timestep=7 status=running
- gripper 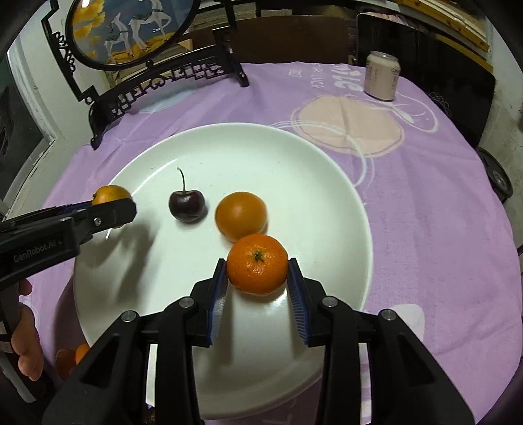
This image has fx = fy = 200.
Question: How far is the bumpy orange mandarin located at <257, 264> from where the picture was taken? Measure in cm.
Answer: 10.9 centimetres

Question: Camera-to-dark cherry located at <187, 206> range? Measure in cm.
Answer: 15.7 centimetres

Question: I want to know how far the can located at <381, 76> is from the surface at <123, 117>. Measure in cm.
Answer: 55.6 centimetres

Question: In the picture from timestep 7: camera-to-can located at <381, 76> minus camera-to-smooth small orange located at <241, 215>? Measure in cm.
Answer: 10.4 centimetres

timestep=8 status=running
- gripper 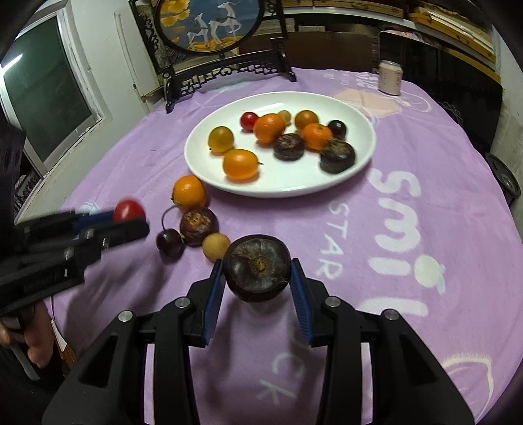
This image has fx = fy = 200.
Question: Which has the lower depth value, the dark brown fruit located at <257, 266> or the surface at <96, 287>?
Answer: The dark brown fruit located at <257, 266>

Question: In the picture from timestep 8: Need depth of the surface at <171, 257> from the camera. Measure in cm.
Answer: 18.5 centimetres

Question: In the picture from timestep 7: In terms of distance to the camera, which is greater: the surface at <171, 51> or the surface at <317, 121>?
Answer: The surface at <171, 51>

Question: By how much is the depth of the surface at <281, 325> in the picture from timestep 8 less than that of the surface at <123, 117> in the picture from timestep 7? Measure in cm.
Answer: 23.1 centimetres

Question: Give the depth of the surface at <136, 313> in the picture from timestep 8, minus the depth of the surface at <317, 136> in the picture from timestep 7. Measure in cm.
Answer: -7.5 centimetres

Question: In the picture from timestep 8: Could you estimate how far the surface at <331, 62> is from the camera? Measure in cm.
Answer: 86.4 centimetres

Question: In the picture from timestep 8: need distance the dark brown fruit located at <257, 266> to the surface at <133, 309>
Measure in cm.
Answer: 14.6 centimetres

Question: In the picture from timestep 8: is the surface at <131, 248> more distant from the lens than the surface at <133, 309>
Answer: Yes

